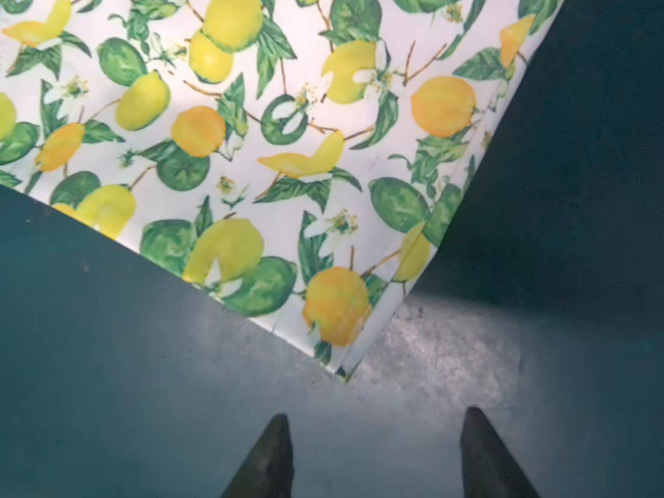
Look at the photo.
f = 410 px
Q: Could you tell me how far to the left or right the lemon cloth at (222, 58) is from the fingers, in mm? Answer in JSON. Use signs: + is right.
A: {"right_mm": -59}
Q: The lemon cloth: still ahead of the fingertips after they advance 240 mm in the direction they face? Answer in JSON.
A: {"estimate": false}
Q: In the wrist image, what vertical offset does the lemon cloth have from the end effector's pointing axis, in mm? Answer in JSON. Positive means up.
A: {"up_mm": 70}
